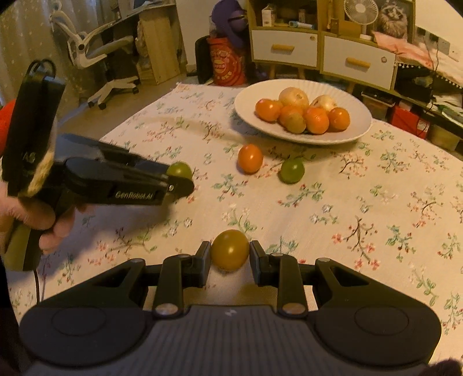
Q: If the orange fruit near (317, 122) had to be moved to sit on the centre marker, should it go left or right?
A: left
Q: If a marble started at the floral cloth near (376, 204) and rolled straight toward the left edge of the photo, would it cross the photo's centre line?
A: yes
